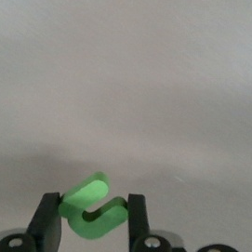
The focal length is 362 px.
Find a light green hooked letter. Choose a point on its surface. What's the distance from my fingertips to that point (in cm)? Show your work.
Where the fingertips would meet: at (92, 228), depth ≈ 16.4 cm
Light green hooked letter: at (85, 195), depth ≈ 14.8 cm
Ahead = object depth − fingertip depth = 14.8 − 16.4 = -1.6 cm
Right of the fingertips ≈ -0.2 cm
Down from the fingertips ≈ -2.0 cm
Straight-line distance = √(ahead² + right² + down²) = √((-1.6)² + (-0.2)² + (-2.0)²) = 2.6 cm
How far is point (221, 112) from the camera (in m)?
0.208
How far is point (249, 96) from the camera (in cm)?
20.7
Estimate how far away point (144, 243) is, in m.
0.118
